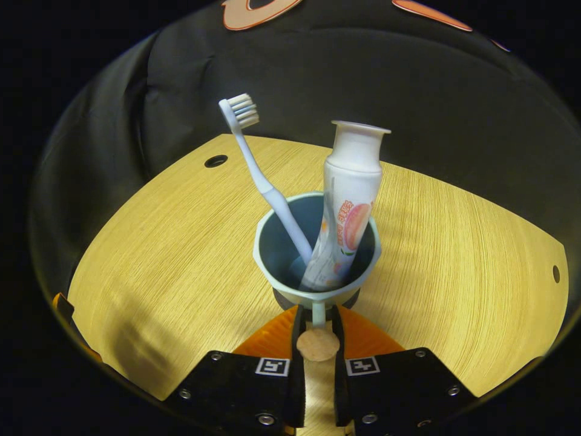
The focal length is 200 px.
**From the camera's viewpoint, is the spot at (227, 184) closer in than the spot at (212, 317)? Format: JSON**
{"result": false}

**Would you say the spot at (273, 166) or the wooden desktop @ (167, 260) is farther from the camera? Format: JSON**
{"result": "spot at (273, 166)"}

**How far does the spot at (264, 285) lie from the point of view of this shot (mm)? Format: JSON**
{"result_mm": 199}

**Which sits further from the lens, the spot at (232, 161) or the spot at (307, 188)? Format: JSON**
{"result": "spot at (232, 161)"}

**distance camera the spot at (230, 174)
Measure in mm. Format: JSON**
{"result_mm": 356}

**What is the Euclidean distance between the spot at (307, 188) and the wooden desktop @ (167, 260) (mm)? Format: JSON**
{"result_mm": 254}

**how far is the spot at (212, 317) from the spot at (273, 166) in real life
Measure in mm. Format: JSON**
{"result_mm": 313}

